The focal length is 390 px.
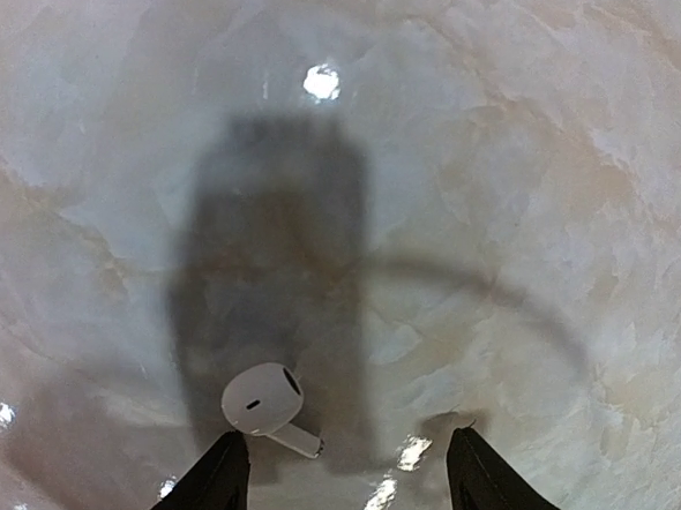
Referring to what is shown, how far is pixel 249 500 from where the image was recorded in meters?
0.10

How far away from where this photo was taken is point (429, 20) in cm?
7.4

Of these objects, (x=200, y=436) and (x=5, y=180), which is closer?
(x=5, y=180)

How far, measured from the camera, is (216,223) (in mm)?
81

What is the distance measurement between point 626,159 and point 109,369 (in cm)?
15.0

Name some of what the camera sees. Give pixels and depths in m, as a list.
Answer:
- loose earbud (263, 400): 0.088 m
- tabletop (526, 204): 0.087 m

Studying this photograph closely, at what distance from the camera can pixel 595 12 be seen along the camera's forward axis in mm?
76

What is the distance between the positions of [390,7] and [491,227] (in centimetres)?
5.5

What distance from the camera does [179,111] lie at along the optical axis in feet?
0.24

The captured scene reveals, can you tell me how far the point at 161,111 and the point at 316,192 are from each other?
3.8 cm

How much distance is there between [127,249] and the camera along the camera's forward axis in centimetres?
8.0

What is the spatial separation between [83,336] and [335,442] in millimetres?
72

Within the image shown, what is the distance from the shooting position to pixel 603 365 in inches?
4.07

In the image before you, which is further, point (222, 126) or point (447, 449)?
point (447, 449)

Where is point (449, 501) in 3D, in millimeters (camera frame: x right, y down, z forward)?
(36, 82, 110)

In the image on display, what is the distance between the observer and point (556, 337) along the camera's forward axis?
0.10m

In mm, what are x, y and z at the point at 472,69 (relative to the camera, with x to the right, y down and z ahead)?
(30, -41, 78)
